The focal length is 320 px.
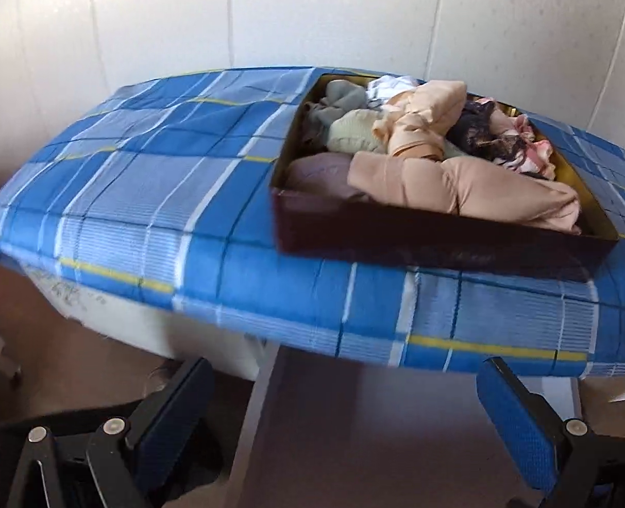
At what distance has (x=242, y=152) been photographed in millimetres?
323

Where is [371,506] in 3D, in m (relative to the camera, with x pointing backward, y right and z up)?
(-0.299, 0.064, -0.316)

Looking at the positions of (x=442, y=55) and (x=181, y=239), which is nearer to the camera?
(x=181, y=239)

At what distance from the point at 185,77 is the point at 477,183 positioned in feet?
2.092

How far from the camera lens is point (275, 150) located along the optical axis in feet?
1.063

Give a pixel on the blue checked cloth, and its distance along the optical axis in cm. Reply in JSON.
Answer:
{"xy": [140, 193], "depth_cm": 28.4}

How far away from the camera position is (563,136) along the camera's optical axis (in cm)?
42.0

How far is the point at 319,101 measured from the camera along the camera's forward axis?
1.135 feet

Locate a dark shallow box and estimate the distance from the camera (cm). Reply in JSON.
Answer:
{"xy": [428, 243], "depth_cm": 19.7}

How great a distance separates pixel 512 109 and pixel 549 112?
0.282m

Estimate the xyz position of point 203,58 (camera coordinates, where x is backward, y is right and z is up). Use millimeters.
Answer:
(-570, -248, 426)

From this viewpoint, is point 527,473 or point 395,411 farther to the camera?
point 395,411

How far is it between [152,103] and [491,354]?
1.998 feet

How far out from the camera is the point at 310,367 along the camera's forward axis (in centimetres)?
44.1

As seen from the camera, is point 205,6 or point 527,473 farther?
point 205,6

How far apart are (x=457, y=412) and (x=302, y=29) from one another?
0.711 m

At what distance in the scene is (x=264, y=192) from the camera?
272 millimetres

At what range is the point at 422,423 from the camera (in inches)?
14.67

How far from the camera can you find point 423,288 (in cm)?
21.3
